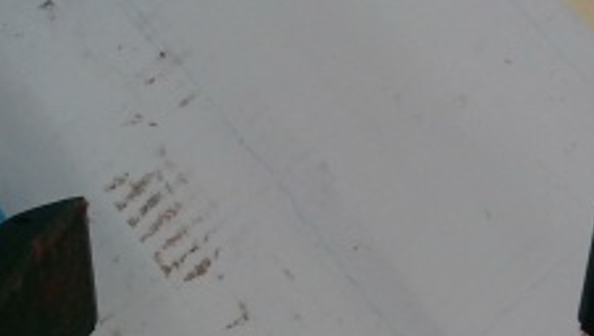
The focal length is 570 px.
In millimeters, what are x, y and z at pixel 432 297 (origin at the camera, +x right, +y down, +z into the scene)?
(73, 70, 306)

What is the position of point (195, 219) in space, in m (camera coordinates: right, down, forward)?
(-0.056, 0.028, 0.311)

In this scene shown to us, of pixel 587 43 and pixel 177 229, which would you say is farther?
pixel 587 43

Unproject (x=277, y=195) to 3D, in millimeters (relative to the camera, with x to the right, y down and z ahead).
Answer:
(-11, 15, 316)

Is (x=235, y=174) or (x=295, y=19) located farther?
(x=295, y=19)

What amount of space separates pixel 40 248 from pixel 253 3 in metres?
0.29

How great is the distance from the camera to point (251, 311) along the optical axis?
11.84 inches

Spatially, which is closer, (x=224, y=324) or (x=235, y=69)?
(x=224, y=324)

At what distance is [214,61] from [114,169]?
84 mm

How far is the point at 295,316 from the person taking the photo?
301 millimetres

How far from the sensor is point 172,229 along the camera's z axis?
1.014ft

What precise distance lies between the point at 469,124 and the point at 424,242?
7.4 centimetres

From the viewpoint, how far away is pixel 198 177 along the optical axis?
317 mm

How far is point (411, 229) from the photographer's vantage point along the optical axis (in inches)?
12.38

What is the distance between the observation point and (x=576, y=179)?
0.33 metres

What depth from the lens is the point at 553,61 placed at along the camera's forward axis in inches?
13.46

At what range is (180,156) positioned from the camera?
0.32 metres

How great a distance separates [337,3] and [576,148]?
161mm

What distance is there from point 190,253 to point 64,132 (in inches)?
3.94

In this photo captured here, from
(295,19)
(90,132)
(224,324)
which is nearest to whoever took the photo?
(224,324)

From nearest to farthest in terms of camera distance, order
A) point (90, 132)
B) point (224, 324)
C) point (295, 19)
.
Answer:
point (224, 324), point (90, 132), point (295, 19)

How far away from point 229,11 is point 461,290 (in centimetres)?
20.6

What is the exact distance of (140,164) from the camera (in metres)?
0.32
